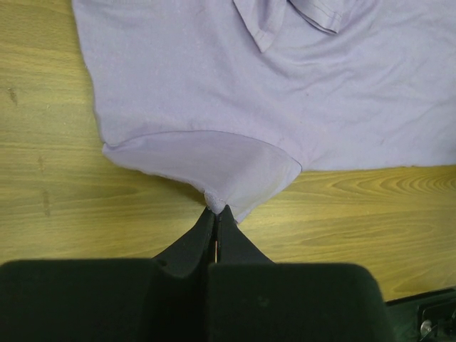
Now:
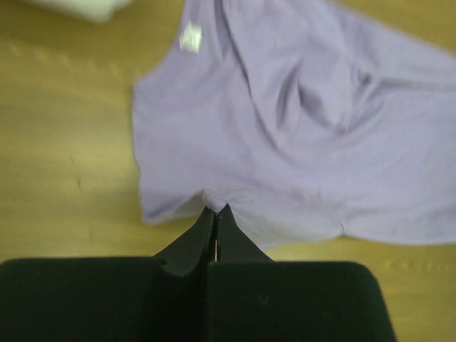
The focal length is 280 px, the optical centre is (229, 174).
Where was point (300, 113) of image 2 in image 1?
[285, 7]
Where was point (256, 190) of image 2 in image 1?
[238, 103]
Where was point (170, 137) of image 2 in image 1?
[128, 36]
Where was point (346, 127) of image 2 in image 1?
[337, 30]
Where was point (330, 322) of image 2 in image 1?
on the gripper
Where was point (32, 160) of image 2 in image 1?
out of view
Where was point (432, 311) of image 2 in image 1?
[415, 226]
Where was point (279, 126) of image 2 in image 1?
[262, 24]
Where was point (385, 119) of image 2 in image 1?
[379, 20]
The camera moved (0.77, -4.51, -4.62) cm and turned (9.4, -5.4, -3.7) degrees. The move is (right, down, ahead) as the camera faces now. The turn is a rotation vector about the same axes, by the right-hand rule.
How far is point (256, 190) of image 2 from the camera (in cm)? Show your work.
Same point in image 1: (238, 103)
Lens distortion: small
With the camera's turn undone = (238, 103) rotated by (-9.4, 5.4, 3.7) degrees = (267, 152)
Parallax in y = 152 - 190 = -38 px
Pixels from centre = 152 - 174 = -22 px
Depth = (focal length * move down - pixels from centre * move ahead) / parallax = (280 * (-4.51) - (-22) * (-4.62)) / (-38) = (-1262.8 - 101.64) / (-38) = -1364.44 / (-38) = 35.9 cm
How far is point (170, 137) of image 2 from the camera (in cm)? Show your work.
Same point in image 1: (128, 36)
Lens distortion: small
With the camera's turn undone = (128, 36) rotated by (-9.4, 5.4, 3.7) degrees = (169, 87)
Parallax in y = 87 - 137 = -50 px
Pixels from centre = 87 - 174 = -87 px
Depth = (focal length * move down - pixels from centre * move ahead) / parallax = (280 * (-4.51) - (-87) * (-4.62)) / (-50) = (-1262.8 - 401.94) / (-50) = -1664.74 / (-50) = 33.3 cm
